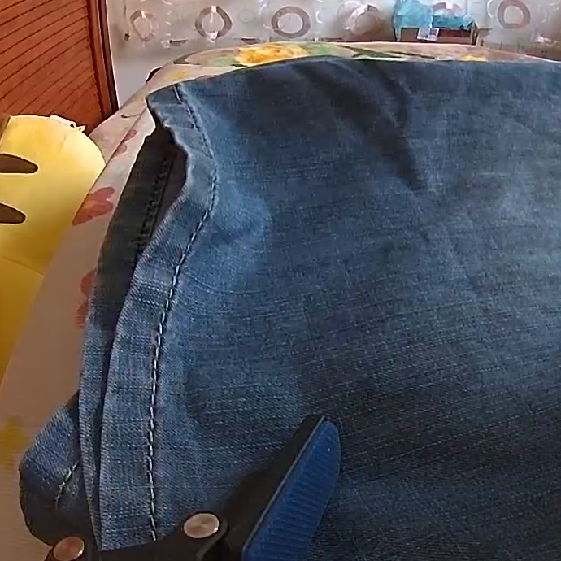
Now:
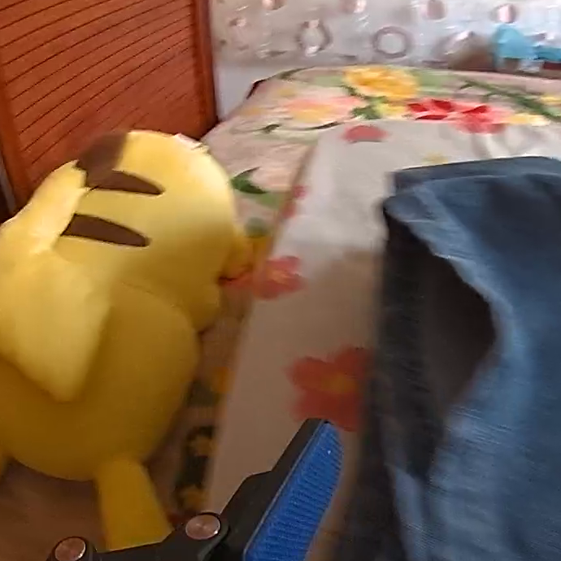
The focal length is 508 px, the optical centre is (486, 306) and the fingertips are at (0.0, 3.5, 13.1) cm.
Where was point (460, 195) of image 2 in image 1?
[220, 87]
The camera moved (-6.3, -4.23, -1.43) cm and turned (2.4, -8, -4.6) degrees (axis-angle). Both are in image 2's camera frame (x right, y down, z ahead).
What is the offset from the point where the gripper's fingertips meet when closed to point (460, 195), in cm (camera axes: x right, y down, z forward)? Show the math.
In image 1: (220, 87)
Lens distortion: too large to triangulate
Depth: about 20.7 cm
Right of the camera = (x - centre x) * depth / focal length = (460 - 486) * 20.7 / 508 = -1.1 cm
Down from the camera = (y - centre y) * depth / focal length = (195 - 306) * 20.7 / 508 = -4.5 cm
Offset = (right, down, depth) - fingertips = (-1.1, -4.5, 20.7) - (0.0, 3.5, 13.1) = (-1.1, -8.0, 7.6) cm
Between the fingers? no
